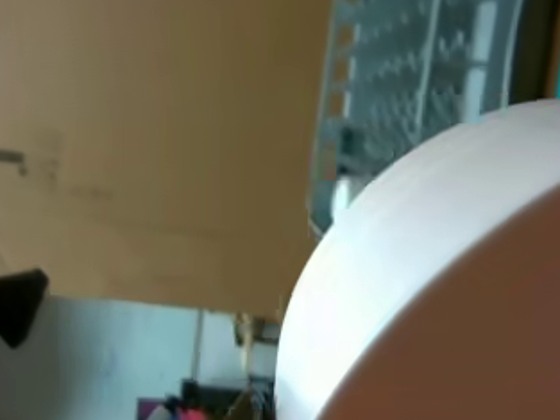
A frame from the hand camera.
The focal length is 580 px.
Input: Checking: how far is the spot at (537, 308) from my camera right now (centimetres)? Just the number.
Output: 13
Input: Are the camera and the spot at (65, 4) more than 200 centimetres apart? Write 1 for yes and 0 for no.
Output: 0
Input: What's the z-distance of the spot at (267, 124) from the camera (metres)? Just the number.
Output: 1.03
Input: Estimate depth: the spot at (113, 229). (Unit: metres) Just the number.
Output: 1.06
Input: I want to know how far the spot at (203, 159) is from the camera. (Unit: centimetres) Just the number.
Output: 104
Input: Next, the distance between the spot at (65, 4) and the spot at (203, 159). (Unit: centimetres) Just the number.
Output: 35
